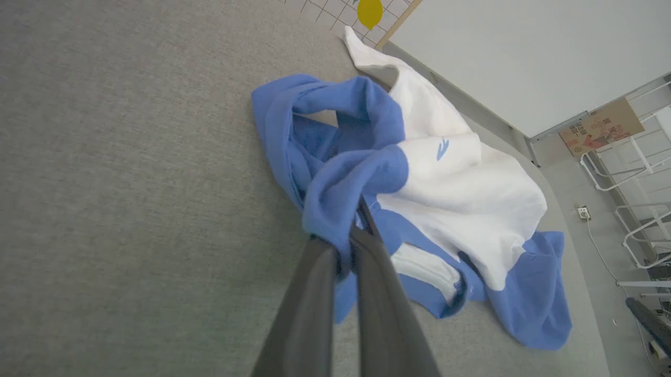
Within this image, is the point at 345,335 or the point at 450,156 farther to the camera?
the point at 450,156

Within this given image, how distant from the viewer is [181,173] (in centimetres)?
14.9

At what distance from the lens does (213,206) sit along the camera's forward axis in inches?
5.96

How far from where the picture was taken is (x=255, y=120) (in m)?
0.187

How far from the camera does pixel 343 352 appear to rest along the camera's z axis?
0.158 metres

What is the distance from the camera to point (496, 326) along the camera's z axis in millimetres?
260

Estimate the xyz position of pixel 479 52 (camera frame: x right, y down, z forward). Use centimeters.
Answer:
(59.6, -51.7, 104.2)

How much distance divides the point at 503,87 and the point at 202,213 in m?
1.432

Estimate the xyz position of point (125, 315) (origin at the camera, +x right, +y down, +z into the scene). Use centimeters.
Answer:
(-9.7, 6.4, 11.5)

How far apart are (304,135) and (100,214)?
129 millimetres

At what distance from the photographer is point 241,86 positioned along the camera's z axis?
194 mm

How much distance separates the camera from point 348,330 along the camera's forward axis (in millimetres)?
159

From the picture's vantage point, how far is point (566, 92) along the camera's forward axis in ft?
3.811

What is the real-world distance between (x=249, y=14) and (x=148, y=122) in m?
0.147

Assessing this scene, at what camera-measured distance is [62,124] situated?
0.126 metres

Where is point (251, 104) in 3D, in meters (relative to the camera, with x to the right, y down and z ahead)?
(-0.061, -0.055, 0.192)

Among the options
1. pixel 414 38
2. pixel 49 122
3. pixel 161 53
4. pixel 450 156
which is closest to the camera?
pixel 49 122

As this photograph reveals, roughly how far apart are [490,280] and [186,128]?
0.961 feet

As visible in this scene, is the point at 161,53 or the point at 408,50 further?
the point at 408,50

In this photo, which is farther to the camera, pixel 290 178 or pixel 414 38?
pixel 414 38

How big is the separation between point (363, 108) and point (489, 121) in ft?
5.029

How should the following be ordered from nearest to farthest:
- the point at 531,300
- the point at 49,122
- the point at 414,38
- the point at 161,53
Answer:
the point at 49,122, the point at 161,53, the point at 531,300, the point at 414,38
